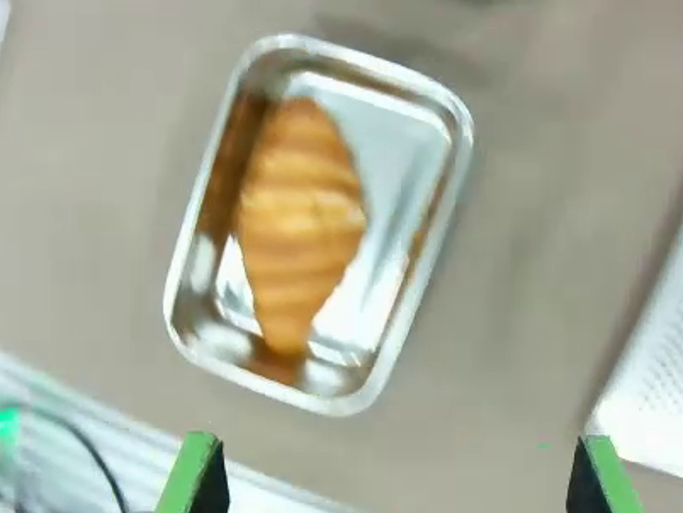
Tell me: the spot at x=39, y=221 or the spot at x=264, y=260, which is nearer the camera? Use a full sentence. Between the spot at x=39, y=221 and the spot at x=264, y=260, the one more in the foreground is the spot at x=264, y=260.
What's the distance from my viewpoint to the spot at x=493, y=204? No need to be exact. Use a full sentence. The distance between the camera and the spot at x=493, y=204 comes out to 351 mm.
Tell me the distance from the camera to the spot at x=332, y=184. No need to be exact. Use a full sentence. The z-distance from the camera to the spot at x=332, y=184 is 332 mm.
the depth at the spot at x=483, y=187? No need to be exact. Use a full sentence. From where the picture was taken, the spot at x=483, y=187 is about 351 mm away.
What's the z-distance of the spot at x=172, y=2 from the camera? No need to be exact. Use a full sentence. Relative to the camera, the spot at x=172, y=2 sits at a depth of 360 mm.
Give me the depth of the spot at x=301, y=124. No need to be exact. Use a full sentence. The distance between the camera and the spot at x=301, y=124 comes out to 334 mm.
